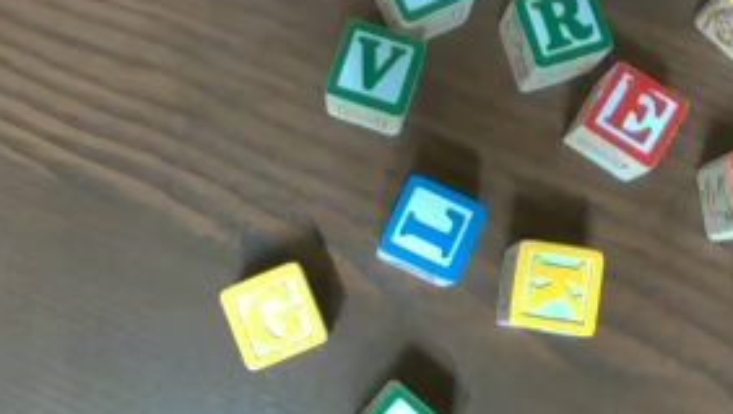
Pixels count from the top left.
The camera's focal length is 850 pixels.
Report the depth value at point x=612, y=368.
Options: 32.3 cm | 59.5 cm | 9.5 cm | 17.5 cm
32.3 cm

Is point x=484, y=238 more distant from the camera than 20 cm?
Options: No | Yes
Yes

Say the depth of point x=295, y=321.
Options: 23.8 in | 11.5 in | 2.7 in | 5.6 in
11.5 in

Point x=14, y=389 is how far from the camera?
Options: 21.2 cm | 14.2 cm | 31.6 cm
31.6 cm

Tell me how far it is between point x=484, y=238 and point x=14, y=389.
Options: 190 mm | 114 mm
190 mm

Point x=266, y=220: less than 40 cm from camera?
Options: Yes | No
Yes

